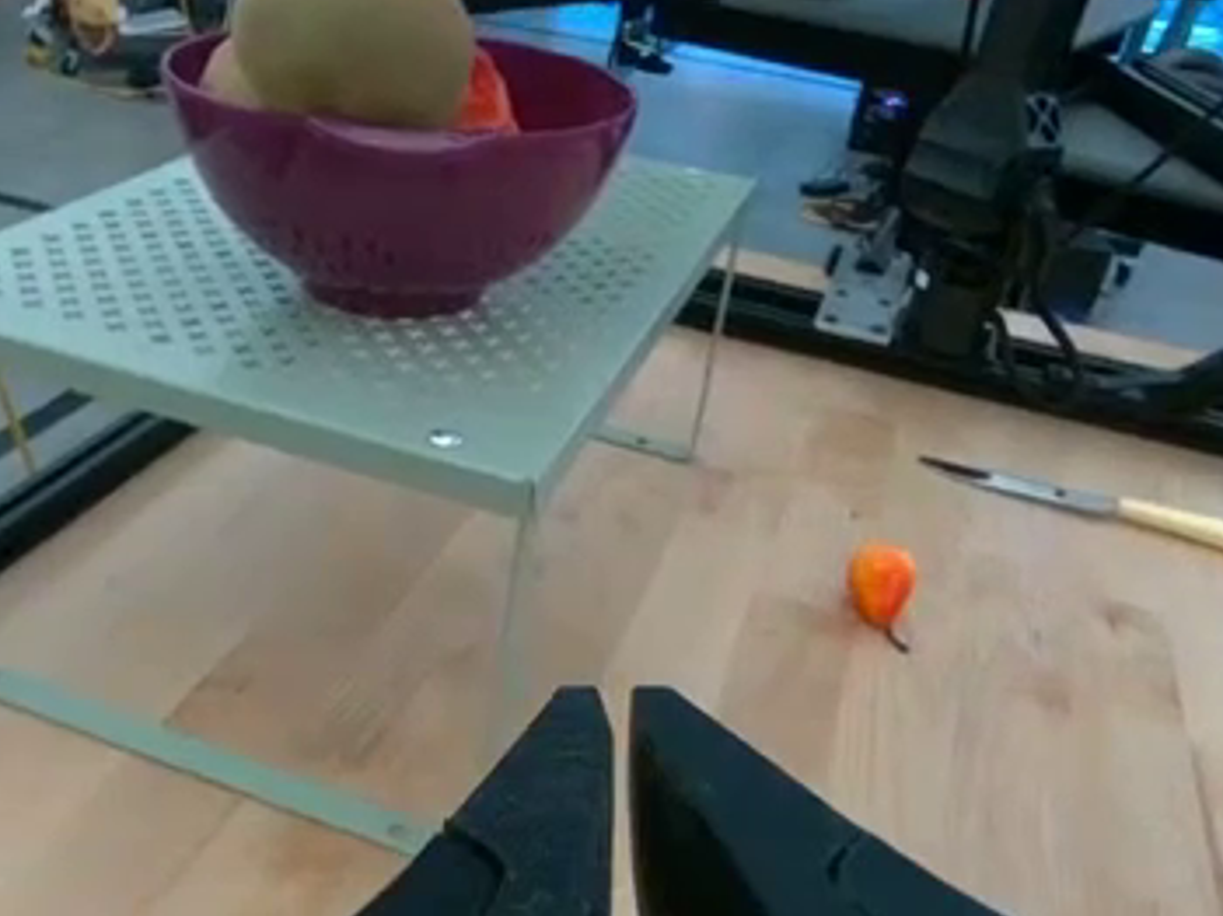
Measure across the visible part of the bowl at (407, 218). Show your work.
Real span ~ 12.1 cm
Edge pixels: (201, 174), (603, 183)
Span in pixels = sqrt((603 - 201)**2 + (183 - 174)**2) = 402 px
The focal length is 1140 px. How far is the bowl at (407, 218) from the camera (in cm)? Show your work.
Distance = focal length * real span / span in pixels = 1140 * 12.1 / 402 = 34.3 cm
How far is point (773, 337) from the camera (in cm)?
76.5
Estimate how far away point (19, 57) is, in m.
4.26
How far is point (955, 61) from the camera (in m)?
1.06
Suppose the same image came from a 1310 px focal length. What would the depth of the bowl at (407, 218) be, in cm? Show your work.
Distance = focal length * real span / span in pixels = 1310 * 12.1 / 402 = 39.4 cm
